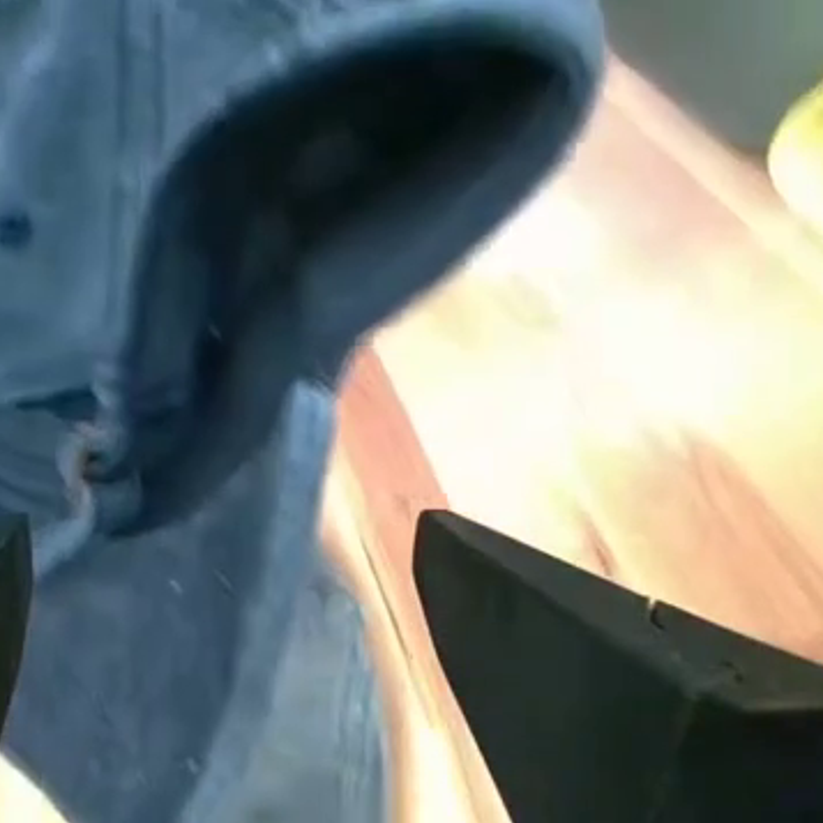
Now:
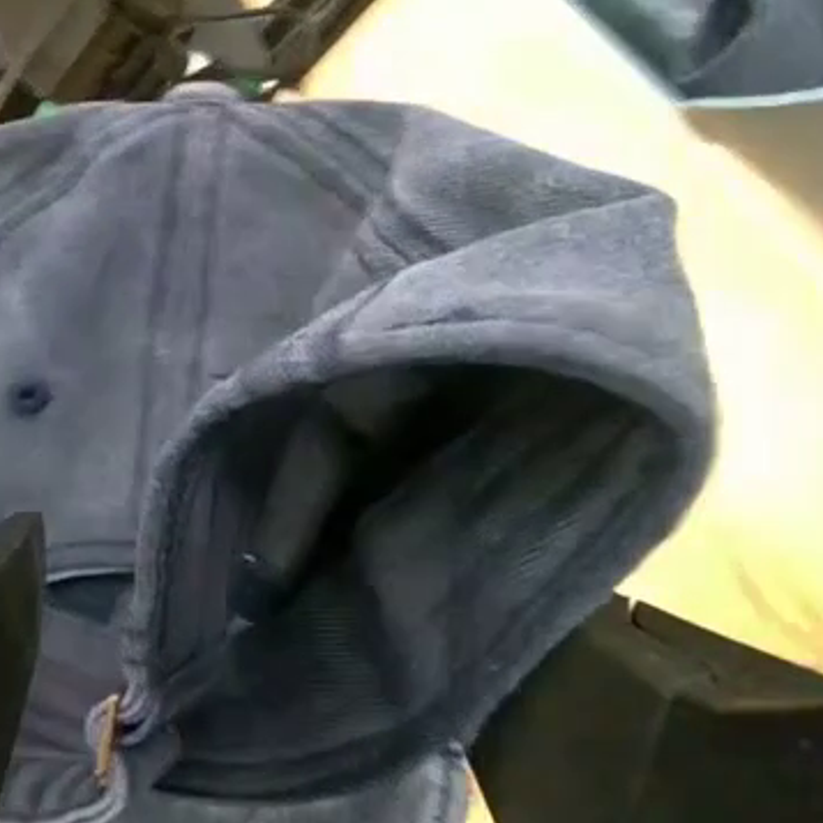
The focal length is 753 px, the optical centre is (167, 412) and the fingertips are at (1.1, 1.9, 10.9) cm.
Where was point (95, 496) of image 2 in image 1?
[76, 318]
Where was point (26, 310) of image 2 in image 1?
[7, 150]
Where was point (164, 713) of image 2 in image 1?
[131, 450]
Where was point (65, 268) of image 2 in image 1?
[38, 109]
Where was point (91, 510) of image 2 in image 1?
[65, 329]
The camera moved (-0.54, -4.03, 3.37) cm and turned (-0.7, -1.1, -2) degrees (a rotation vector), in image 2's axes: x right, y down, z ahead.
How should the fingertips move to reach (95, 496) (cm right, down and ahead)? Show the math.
Match in image 1: (76, 318)
Lens distortion: small
Corrected for the turn = (76, 318) rotated by (0.7, 1.1, 2) degrees = (94, 306)
Shift in y = 306 - 496 = -190 px
Pixels from centre = 306 - 412 = -106 px
Depth = (focal length · move down - pixels from centre · move ahead) / shift = (753 · (-4.03) - (-106) · 3.37) / (-190) = (-3034.59 - (-357.22)) / (-190) = -2677.37 / (-190) = 14.1 cm
Right of the camera = (x - centre x) · depth / focal length = (95 - 167) · 14.1 / 753 = -1.3 cm
Down from the camera = (y - centre y) · depth / focal length = (496 - 412) · 14.1 / 753 = 1.6 cm
From the fingertips = (right, down, depth) - fingertips = (-1.3, 1.6, 14.1) - (1.1, 1.9, 10.9) = (-2.4, -0.3, 3.2) cm
Between the fingers? no
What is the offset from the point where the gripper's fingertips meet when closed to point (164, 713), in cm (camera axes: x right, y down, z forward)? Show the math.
Match in image 1: (131, 450)
Lens distortion: small
Corrected for the turn = (131, 450) rotated by (0.7, 1.1, 2) degrees = (144, 440)
Shift in y = 440 - 713 = -273 px
Pixels from centre = 440 - 412 = 28 px
Depth = (focal length · move down - pixels from centre · move ahead) / shift = (753 · (-4.03) - 28 · 3.37) / (-273) = (-3034.59 - 94.36) / (-273) = -3128.95 / (-273) = 11.5 cm
Right of the camera = (x - centre x) · depth / focal length = (164 - 167) · 11.5 / 753 = 0.0 cm
Down from the camera = (y - centre y) · depth / focal length = (713 - 412) · 11.5 / 753 = 4.6 cm
From the fingertips = (right, down, depth) - fingertips = (0.0, 4.6, 11.5) - (1.1, 1.9, 10.9) = (-1.1, 2.7, 0.6) cm
Between the fingers? no
